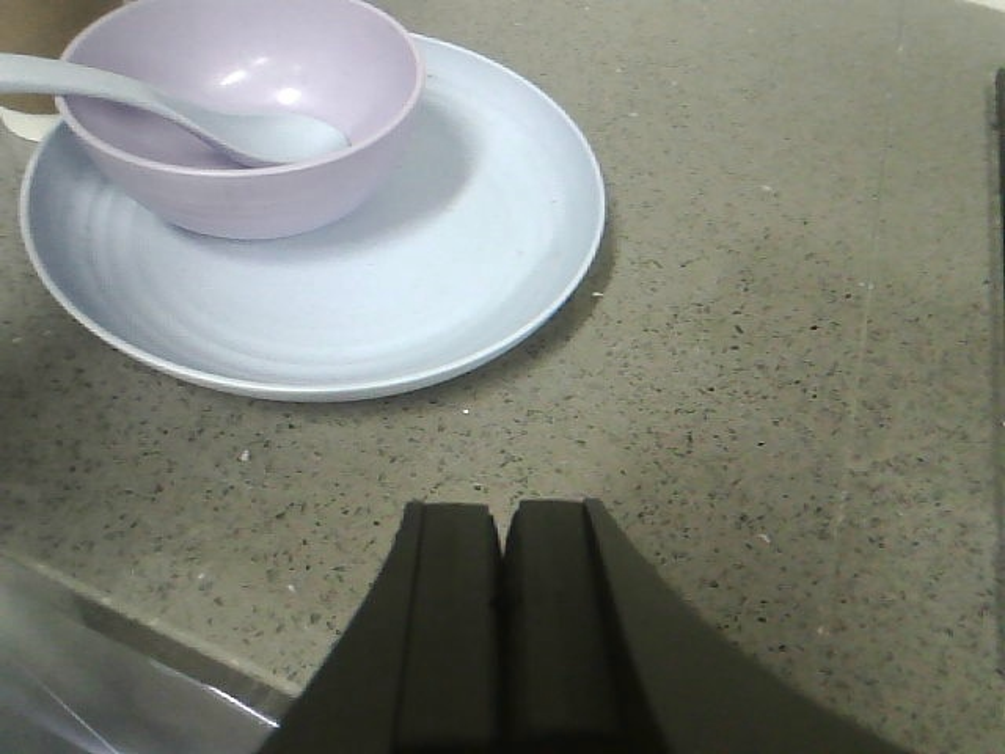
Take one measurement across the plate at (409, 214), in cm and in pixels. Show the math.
Real size: about 20.7 cm
Edges: (60, 302), (598, 168)
Size in the image = sqrt((598 - 60)^2 + (302 - 168)^2) = 554 px
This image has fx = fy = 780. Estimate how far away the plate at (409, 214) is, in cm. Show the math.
Distance from the camera = focal length * real size / size in the image = 780 * 20.7 / 554 = 29.1 cm
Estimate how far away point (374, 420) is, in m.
0.271
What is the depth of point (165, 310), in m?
0.283
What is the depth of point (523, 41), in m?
0.450
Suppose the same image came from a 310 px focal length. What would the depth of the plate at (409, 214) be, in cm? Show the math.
Distance from the camera = focal length * real size / size in the image = 310 * 20.7 / 554 = 11.6 cm
